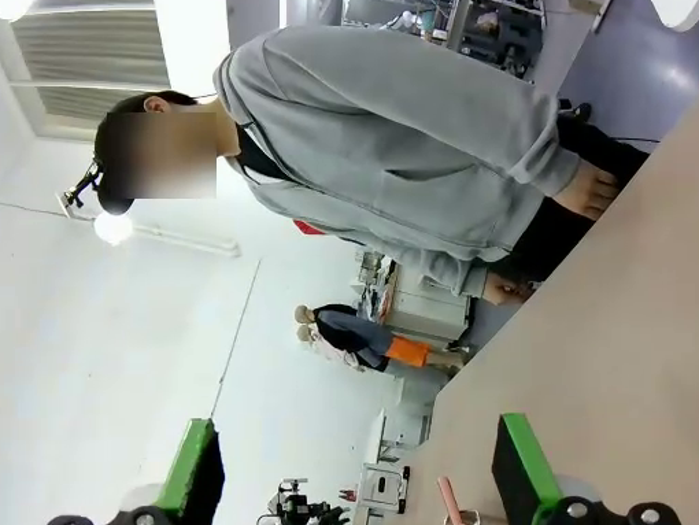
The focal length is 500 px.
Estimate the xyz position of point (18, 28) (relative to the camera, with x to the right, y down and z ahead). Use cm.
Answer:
(-289.8, -209.6, 333.5)

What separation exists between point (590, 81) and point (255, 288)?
4066 mm

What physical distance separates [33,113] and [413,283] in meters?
4.227

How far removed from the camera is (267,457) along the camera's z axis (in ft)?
15.309

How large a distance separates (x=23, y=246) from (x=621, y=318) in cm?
570.3

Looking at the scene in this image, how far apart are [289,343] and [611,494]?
507.2cm

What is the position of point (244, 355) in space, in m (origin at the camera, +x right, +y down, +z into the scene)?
(-1.112, 0.973, 5.119)

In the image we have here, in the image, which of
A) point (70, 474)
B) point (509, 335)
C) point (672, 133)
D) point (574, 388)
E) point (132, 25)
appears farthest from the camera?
point (70, 474)

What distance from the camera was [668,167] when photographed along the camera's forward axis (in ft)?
1.430

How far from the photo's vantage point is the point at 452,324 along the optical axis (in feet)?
15.043

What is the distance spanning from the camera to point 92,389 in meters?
4.405

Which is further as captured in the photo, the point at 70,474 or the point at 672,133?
the point at 70,474

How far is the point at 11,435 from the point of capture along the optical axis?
388.2 centimetres

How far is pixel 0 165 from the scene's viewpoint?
13.225ft

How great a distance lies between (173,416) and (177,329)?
3.053 ft

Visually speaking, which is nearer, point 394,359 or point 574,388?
point 574,388

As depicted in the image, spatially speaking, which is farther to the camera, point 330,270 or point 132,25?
point 330,270

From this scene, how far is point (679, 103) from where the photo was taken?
162.4 cm

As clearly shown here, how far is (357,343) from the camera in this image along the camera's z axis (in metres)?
4.502

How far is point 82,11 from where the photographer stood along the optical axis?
327.3cm

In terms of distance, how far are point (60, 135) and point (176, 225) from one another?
67.36 inches

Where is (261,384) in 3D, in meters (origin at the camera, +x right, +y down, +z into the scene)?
(-0.927, 1.259, 5.022)

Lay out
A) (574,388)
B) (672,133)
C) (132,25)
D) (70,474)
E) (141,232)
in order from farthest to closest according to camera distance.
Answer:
(141,232) > (70,474) > (132,25) > (574,388) > (672,133)
